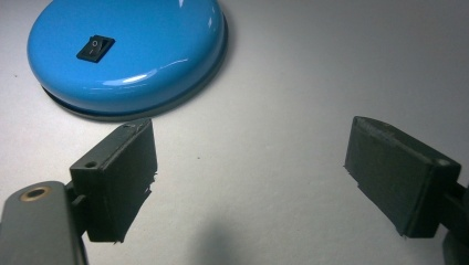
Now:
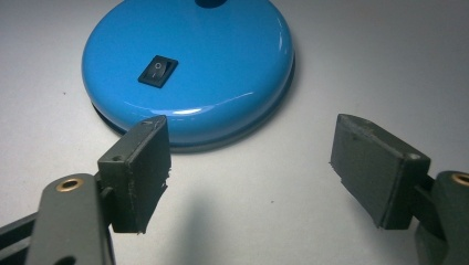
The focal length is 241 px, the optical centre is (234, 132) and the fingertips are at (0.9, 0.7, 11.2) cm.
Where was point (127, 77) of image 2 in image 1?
[67, 55]
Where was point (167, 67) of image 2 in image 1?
[103, 45]
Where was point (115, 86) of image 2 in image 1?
[57, 64]
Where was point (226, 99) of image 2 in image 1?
[159, 68]
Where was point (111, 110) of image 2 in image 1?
[55, 87]
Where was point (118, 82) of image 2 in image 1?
[59, 60]
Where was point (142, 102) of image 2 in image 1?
[81, 76]
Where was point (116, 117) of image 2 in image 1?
[60, 92]
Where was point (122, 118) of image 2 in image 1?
[64, 92]
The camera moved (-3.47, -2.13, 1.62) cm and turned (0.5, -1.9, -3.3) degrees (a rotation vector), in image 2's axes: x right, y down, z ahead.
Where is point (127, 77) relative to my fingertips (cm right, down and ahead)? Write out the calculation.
In image 1: (67, 55)
Lens distortion: small
With the camera's turn undone = (67, 55) rotated by (-0.5, 1.9, 3.3) degrees = (84, 50)
Parallax in x = 84 - 127 = -43 px
Pixels from centre = 84 - 234 = -150 px
Depth = (focal length * move right - pixels from centre * move ahead) / parallax = (241 * (-3.47) - (-150) * 1.62) / (-43) = (-836.27 - (-243)) / (-43) = -593.27 / (-43) = 13.8 cm
Right of the camera = (x - centre x) * depth / focal length = (127 - 234) * 13.8 / 241 = -6.1 cm
Down from the camera = (y - centre y) * depth / focal length = (77 - 132) * 13.8 / 241 = -3.1 cm
Offset = (right, down, depth) - fingertips = (-6.1, -3.1, 13.8) - (0.9, 0.7, 11.2) = (-7.0, -3.8, 2.6) cm
Between the fingers? no
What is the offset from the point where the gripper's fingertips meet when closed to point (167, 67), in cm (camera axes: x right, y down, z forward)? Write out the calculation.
In image 1: (103, 45)
Lens distortion: small
With the camera's turn undone = (103, 45) rotated by (-0.5, 1.9, 3.3) degrees = (119, 42)
Parallax in x = 119 - 167 = -48 px
Pixels from centre = 119 - 234 = -115 px
Depth = (focal length * move right - pixels from centre * move ahead) / parallax = (241 * (-3.47) - (-115) * 1.62) / (-48) = (-836.27 - (-186.3)) / (-48) = -649.97 / (-48) = 13.5 cm
Right of the camera = (x - centre x) * depth / focal length = (167 - 234) * 13.5 / 241 = -3.8 cm
Down from the camera = (y - centre y) * depth / focal length = (67 - 132) * 13.5 / 241 = -3.6 cm
Offset = (right, down, depth) - fingertips = (-3.8, -3.6, 13.5) - (0.9, 0.7, 11.2) = (-4.7, -4.3, 2.3) cm
Between the fingers? no
